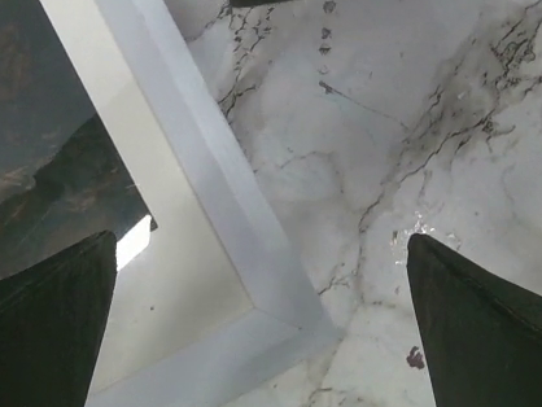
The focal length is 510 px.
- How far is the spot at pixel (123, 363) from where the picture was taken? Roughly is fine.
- 21 centimeters
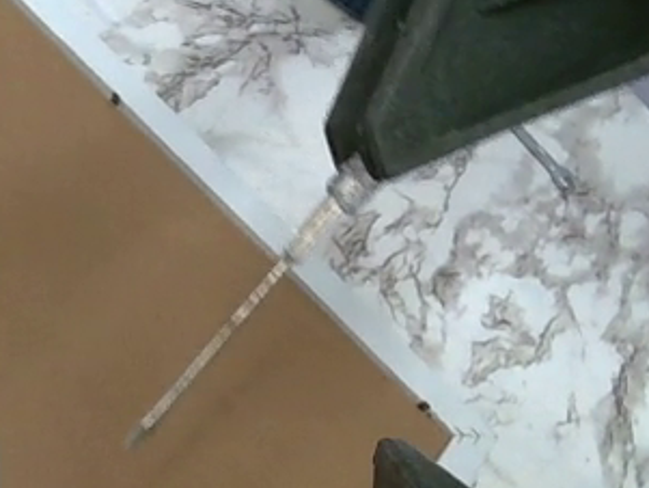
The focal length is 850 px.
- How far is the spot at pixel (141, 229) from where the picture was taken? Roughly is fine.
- 35 centimeters
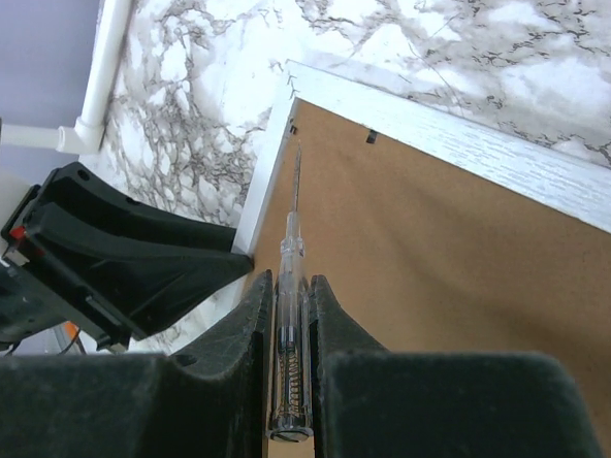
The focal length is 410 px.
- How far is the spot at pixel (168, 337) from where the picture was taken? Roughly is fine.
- 41 centimeters
